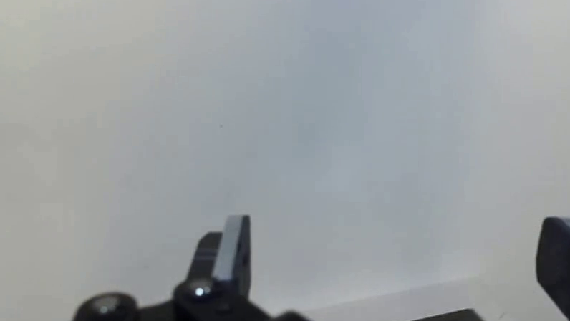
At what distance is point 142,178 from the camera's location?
46.1 centimetres

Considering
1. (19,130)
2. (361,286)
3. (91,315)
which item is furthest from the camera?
(361,286)

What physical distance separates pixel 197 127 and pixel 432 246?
0.940ft

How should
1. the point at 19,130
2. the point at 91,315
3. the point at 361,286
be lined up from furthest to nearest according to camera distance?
the point at 361,286 > the point at 19,130 > the point at 91,315

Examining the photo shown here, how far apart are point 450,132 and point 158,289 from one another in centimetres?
32.3

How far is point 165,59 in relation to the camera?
43.1 centimetres

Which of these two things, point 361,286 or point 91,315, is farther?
point 361,286

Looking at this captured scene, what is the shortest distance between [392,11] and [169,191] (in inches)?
9.99

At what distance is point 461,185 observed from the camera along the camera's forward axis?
0.547 metres

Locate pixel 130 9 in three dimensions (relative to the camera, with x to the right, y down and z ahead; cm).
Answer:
(-11.9, -11.7, 41.2)

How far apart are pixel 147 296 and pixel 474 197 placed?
13.79 inches

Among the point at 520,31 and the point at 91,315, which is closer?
the point at 91,315

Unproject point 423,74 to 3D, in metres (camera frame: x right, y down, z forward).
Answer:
(0.129, -0.080, 0.491)

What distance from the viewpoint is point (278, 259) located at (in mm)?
525

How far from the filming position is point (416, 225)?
55.1 centimetres

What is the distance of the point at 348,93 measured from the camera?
0.479 metres

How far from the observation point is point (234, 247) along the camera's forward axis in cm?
13.4

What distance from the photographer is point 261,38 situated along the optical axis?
0.443 metres

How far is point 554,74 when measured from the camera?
0.526 metres

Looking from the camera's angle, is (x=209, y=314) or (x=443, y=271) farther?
(x=443, y=271)

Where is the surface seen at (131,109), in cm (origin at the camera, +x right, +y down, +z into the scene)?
(-12.7, -4.2, 43.8)

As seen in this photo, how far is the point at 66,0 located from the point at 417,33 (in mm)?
293

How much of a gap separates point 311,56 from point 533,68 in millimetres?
229
